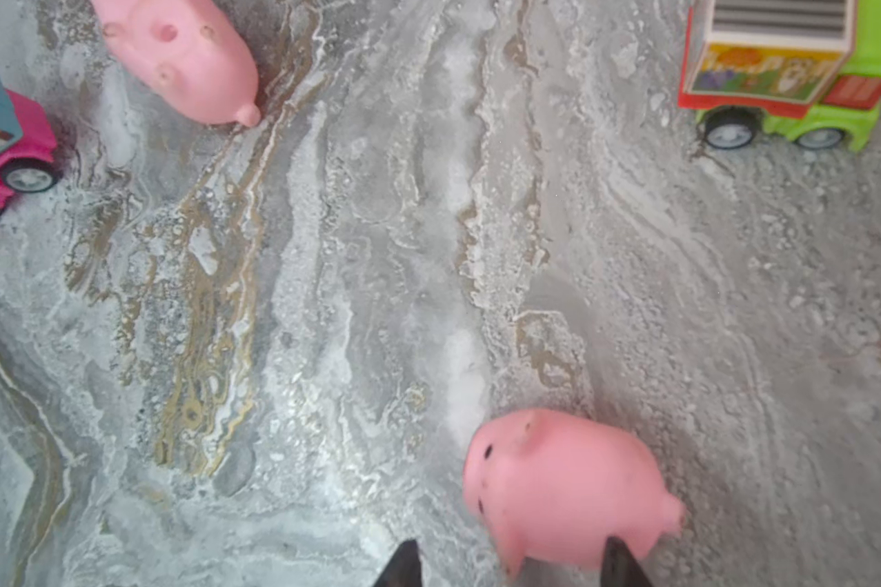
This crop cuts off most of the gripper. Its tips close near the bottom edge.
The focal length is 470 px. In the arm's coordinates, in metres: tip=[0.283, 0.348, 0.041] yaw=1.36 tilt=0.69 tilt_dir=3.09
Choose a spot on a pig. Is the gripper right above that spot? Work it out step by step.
Pig: at (557, 483)
Spot straight below the gripper: (508, 564)
Gap right in the image ≈ 0.010 m
Gap up in the image ≈ 0.016 m
Image right, in the arm's axes = (cos(yaw), sin(yaw)) = (cos(1.36), sin(1.36)) = (0.209, 0.978)
Image up, in the arm's axes = (-sin(yaw), cos(yaw)) = (-0.978, 0.209)
Move = gap right · image right + gap up · image up = 0.010 · (0.209, 0.978) + 0.016 · (-0.978, 0.209) = (-0.014, 0.013) m
Goal = tip + move = (0.283, 0.348) + (-0.014, 0.013) = (0.269, 0.361) m
Length of the move = √((-0.014)² + 0.013²) = 0.019 m
Lined up (within 0.02 m)? 0.019 < 0.02, so yes
